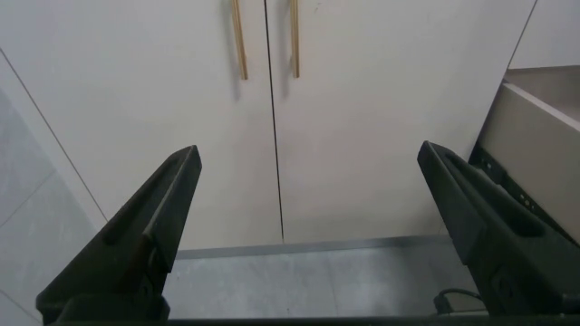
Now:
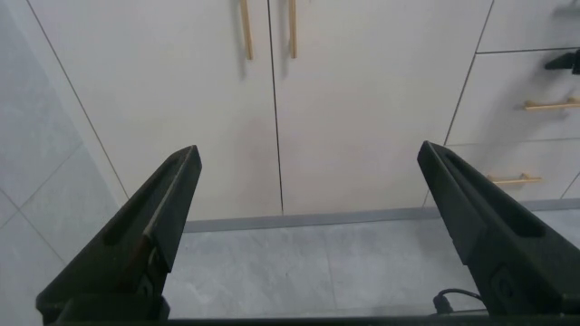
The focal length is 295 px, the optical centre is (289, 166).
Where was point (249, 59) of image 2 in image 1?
[244, 78]
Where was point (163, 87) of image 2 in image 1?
[145, 109]
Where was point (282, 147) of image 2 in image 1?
[282, 173]
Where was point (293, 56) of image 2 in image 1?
[295, 75]
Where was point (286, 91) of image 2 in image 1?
[288, 112]
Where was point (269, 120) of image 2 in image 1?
[268, 145]
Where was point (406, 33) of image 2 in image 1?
[427, 48]
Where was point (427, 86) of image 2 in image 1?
[448, 106]
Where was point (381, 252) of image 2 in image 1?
[391, 282]
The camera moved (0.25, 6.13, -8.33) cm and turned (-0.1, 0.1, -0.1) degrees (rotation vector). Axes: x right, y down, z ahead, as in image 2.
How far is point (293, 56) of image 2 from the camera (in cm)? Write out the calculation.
Same point in image 1: (295, 75)
Lens distortion: small
Corrected for the turn = (295, 75) rotated by (0.1, -0.1, 0.1) degrees = (295, 74)
Shift in y = 74 - 56 = 18 px
Pixels from centre = 74 - 166 = -92 px
Depth = (focal length × move down - pixels from centre × move ahead) / shift = (295 × 6.13 - (-92) × (-8.33)) / 18 = (1808.35 - 766.36) / 18 = 1041.99 / 18 = 57.9 cm
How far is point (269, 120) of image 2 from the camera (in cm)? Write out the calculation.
Same point in image 1: (268, 145)
Lens distortion: small
Corrected for the turn = (268, 145) rotated by (0.1, -0.1, 0.1) degrees = (268, 144)
Shift in y = 144 - 120 = 24 px
Pixels from centre = 144 - 166 = -22 px
Depth = (focal length × move down - pixels from centre × move ahead) / shift = (295 × 6.13 - (-22) × (-8.33)) / 24 = (1808.35 - 183.26) / 24 = 1625.09 / 24 = 67.7 cm
